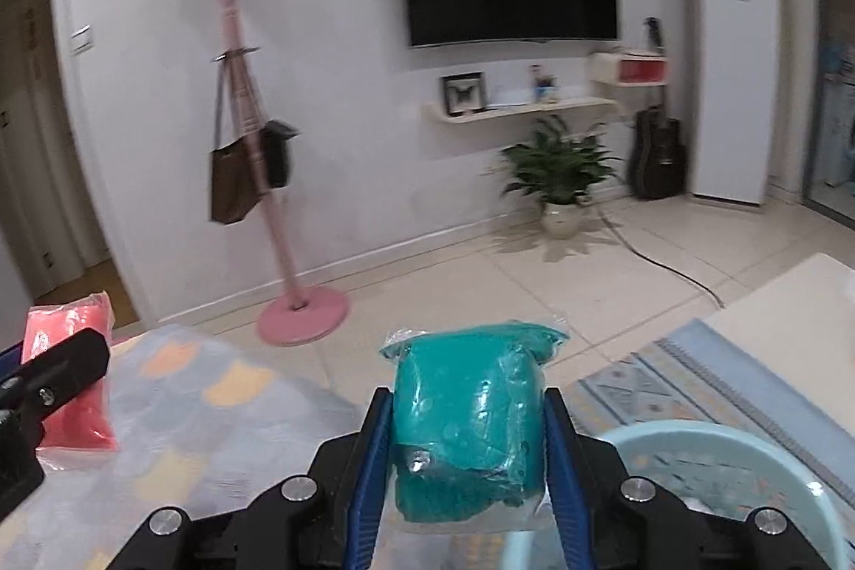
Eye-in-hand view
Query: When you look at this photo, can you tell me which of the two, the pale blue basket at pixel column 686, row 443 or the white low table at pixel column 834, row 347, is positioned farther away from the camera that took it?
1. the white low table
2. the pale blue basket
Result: 1. the white low table
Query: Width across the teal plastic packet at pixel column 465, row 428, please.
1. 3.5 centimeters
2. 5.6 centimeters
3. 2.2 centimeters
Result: 1. 3.5 centimeters
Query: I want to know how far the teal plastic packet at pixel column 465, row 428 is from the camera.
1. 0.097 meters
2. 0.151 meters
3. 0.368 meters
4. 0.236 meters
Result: 1. 0.097 meters
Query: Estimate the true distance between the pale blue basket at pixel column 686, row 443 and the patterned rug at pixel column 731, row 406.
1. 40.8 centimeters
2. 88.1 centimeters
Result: 1. 40.8 centimeters
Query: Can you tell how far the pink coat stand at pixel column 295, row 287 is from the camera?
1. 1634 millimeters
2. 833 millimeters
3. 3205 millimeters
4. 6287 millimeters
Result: 1. 1634 millimeters
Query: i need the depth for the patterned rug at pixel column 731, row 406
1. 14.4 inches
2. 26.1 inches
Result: 2. 26.1 inches
